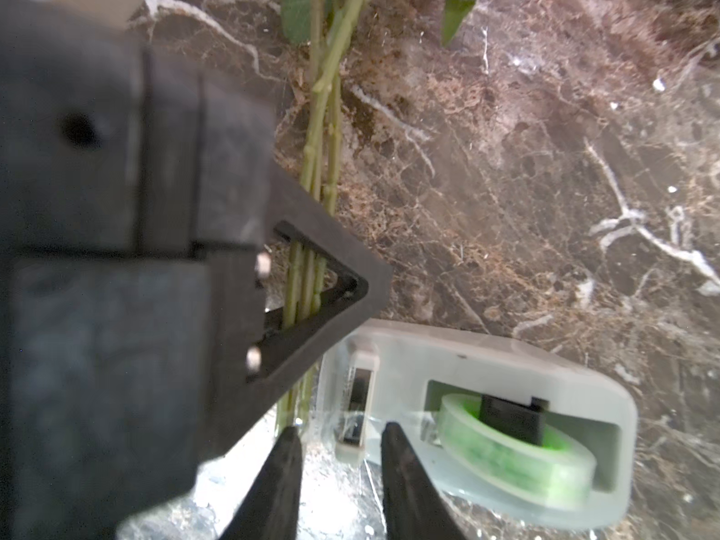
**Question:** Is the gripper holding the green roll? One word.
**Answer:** No

**Question:** Distance from camera: which is greater, the surface at x=562, y=163 or the tape @ x=495, y=375?
**Answer:** The surface at x=562, y=163

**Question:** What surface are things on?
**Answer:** A brown marble-look surface with white veins

**Question:** Ranking the surface at x=498, y=477 and the surface at x=496, y=225 by distance from the camera, which comes out farther?
**Answer:** The surface at x=496, y=225

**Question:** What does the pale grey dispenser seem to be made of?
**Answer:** It seems to be made of plastic.

